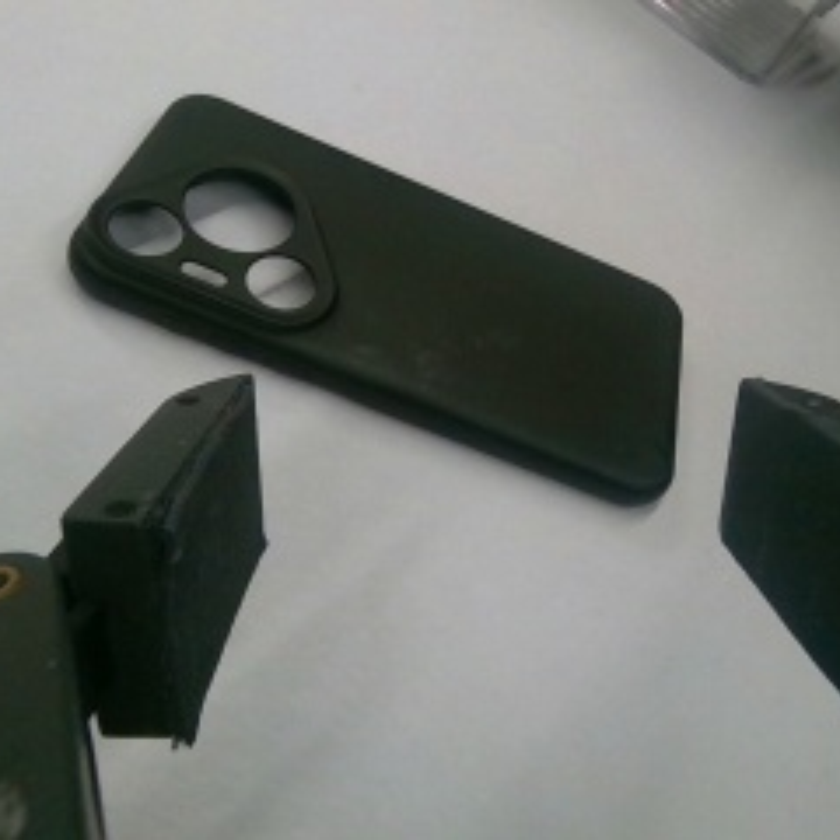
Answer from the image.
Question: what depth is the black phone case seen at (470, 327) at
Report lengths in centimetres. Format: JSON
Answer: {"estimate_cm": 20.6}

